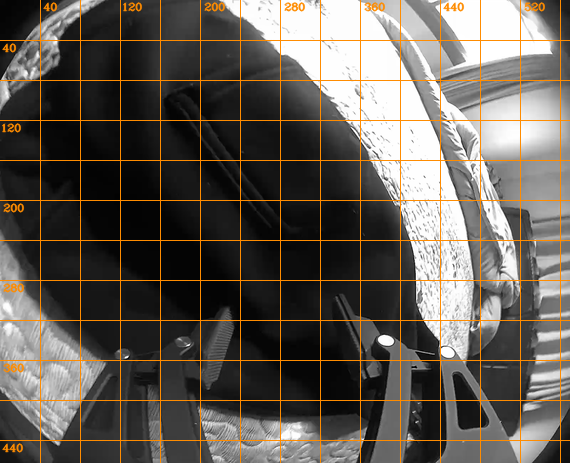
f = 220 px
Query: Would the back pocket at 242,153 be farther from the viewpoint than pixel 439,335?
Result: no
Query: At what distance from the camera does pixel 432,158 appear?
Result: 579mm
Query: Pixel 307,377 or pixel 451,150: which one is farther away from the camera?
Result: pixel 451,150
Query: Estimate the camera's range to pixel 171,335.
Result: 99mm
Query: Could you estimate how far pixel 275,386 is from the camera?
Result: 124mm
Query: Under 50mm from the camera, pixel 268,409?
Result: no
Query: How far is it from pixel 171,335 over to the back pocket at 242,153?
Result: 101mm
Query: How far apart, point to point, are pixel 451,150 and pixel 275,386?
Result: 1139mm
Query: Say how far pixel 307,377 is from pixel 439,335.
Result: 455mm
